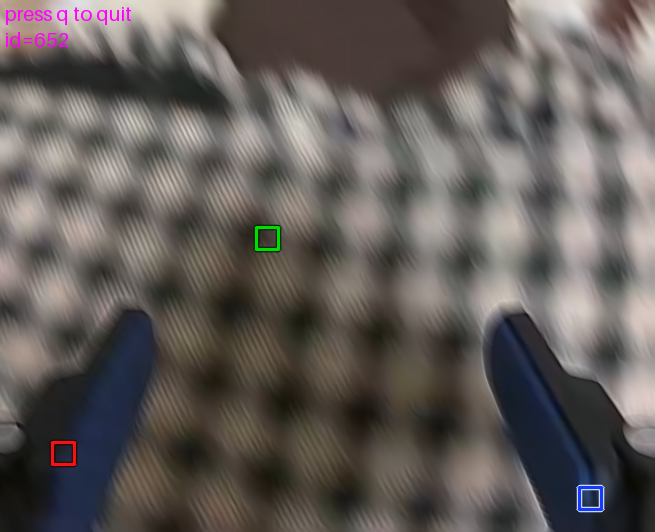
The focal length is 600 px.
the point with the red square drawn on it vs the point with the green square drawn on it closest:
the point with the red square drawn on it
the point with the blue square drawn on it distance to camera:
0.08 meters
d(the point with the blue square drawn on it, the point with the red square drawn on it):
0.08 meters
